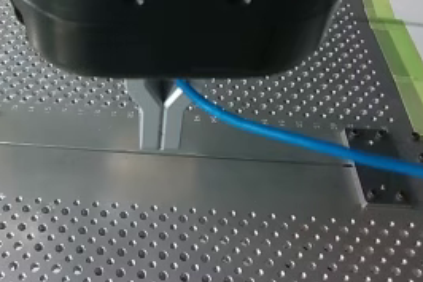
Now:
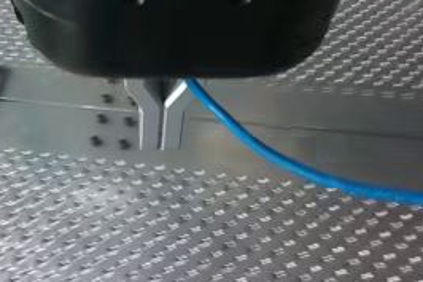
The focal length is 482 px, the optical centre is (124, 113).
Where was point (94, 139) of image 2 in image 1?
out of view
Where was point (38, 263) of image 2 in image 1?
out of view
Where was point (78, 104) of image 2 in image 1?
out of view
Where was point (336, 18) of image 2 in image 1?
hidden
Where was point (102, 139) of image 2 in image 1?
out of view
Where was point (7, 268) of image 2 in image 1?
out of view
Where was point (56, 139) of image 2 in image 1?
out of view
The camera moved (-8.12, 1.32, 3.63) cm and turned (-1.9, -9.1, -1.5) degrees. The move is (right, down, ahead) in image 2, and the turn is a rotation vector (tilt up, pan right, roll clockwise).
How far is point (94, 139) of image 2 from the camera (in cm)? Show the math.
Same point in image 1: out of view, so can't triangulate
Estimated depth ≈ 50.4 cm
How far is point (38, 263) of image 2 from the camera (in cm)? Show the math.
Same point in image 1: out of view, so can't triangulate
Estimated depth ≈ 42.7 cm
